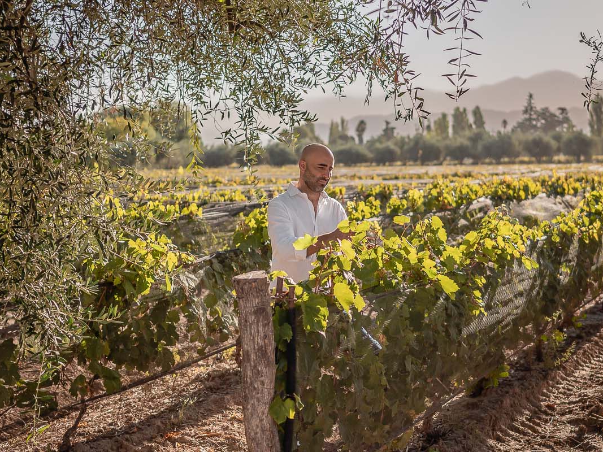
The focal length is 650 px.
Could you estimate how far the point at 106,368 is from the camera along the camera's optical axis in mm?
5059

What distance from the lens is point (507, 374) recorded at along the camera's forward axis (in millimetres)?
5722

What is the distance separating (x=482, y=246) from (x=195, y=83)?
250cm

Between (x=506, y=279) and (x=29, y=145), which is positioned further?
(x=506, y=279)

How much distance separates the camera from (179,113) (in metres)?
4.16

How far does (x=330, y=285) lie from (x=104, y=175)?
1.28 metres

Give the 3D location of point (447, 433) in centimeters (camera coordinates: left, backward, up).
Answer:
(-114, -499, -162)

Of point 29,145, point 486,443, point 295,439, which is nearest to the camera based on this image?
point 29,145

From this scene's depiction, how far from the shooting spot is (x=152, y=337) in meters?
5.31

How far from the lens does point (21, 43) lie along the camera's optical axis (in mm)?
2947

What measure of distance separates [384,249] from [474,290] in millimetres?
1276

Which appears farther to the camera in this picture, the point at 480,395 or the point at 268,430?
the point at 480,395

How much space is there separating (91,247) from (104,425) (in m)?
2.59

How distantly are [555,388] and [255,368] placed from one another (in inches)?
157

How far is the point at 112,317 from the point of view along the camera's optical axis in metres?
4.83

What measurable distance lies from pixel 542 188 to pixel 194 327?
12780mm

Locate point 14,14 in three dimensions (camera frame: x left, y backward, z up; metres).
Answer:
(1.23, -3.03, 0.92)

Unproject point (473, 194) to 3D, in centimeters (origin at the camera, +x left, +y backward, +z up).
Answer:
(-343, -1272, 63)

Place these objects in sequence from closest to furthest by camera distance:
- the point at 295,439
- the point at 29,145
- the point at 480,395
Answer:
the point at 29,145 < the point at 295,439 < the point at 480,395

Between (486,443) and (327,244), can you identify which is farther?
(486,443)

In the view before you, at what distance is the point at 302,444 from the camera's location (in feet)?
11.9

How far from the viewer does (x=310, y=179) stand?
4.08m

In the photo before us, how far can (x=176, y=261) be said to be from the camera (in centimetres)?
484
